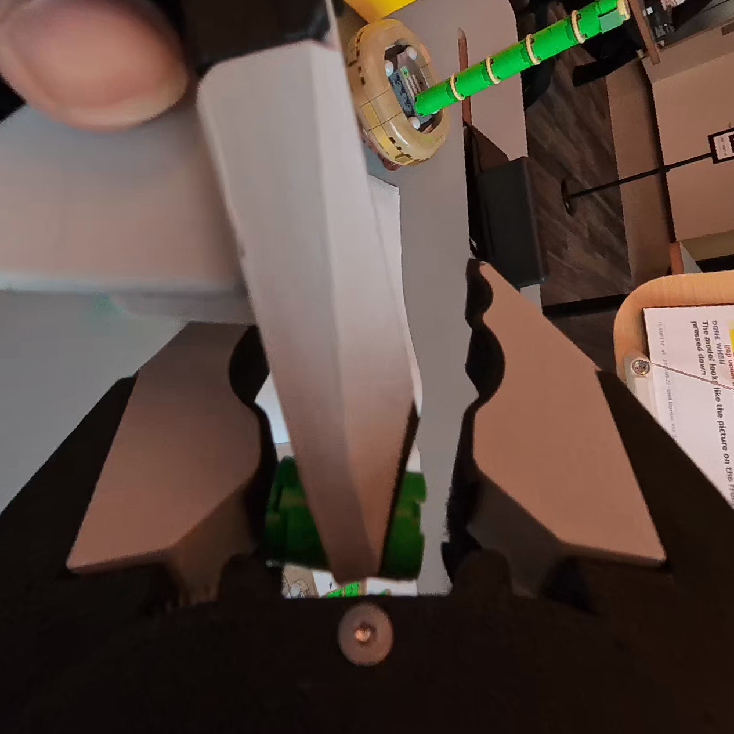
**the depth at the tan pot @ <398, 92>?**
It's about 30 cm away.

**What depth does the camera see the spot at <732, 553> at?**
It's about 6 cm away.

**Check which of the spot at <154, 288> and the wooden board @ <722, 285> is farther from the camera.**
The wooden board @ <722, 285> is further.

